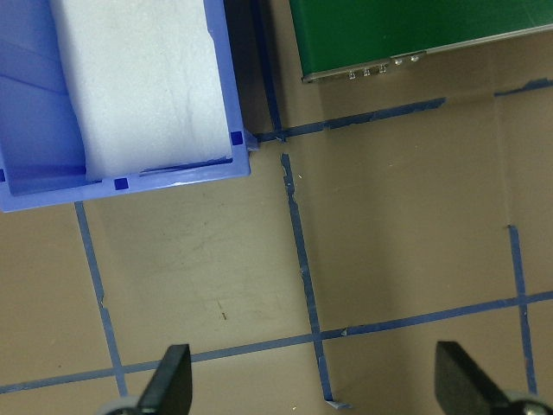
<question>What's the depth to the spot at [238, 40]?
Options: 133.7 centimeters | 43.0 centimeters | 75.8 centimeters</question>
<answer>43.0 centimeters</answer>
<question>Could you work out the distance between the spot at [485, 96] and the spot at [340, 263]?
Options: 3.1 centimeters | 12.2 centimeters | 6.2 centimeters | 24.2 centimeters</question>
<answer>24.2 centimeters</answer>
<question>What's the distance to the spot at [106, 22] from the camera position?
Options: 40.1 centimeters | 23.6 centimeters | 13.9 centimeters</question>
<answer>40.1 centimeters</answer>
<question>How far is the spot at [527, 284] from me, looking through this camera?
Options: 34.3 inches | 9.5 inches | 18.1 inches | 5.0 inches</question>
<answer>18.1 inches</answer>
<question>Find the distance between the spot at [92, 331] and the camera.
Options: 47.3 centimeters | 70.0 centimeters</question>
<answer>47.3 centimeters</answer>
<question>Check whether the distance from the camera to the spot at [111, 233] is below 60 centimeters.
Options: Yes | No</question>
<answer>Yes</answer>
